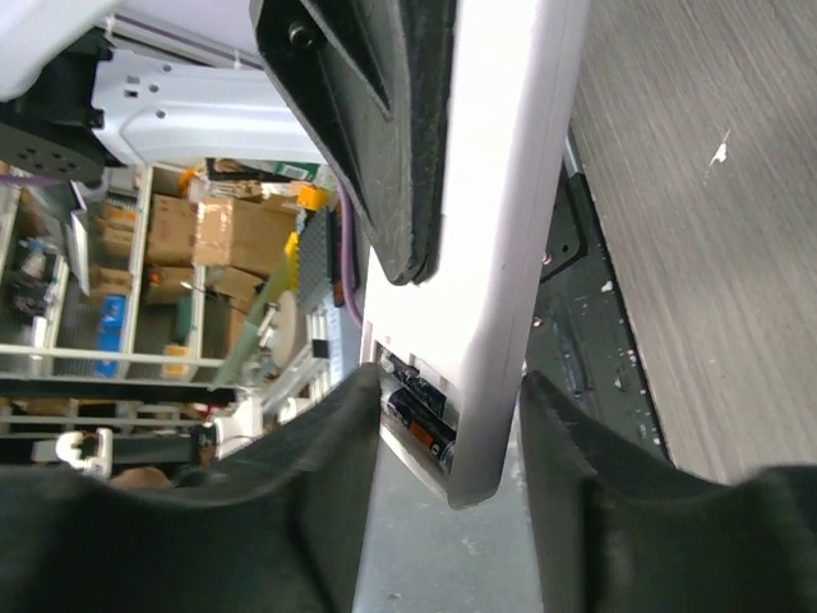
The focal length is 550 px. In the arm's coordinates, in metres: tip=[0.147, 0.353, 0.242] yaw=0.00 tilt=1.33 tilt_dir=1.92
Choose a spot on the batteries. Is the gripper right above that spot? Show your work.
Batteries: at (420, 429)
Going straight down, the gripper lands at: (450, 370)
Gap right in the image ≈ 0.005 m, after correcting for the viewing angle (in raw pixels, the point is left of the landing spot)
Gap up in the image ≈ -0.016 m
Image right, in the arm's axes = (cos(yaw), sin(yaw)) = (cos(0.00), sin(0.00)) = (1.000, 0.000)
Image up, in the arm's axes = (-sin(yaw), cos(yaw)) = (0.000, 1.000)
Move = gap right × image right + gap up × image up = 0.005 × (1.000, 0.000) + (-0.016) × (0.000, 1.000) = (0.005, -0.016) m
Target = tip + move = (0.147, 0.353) + (0.005, -0.016) = (0.152, 0.337) m
Length of the move = √(0.005² + (-0.016)²) = 0.017 m
Lined up (within 0.02 m)? 0.017 < 0.02, so yes
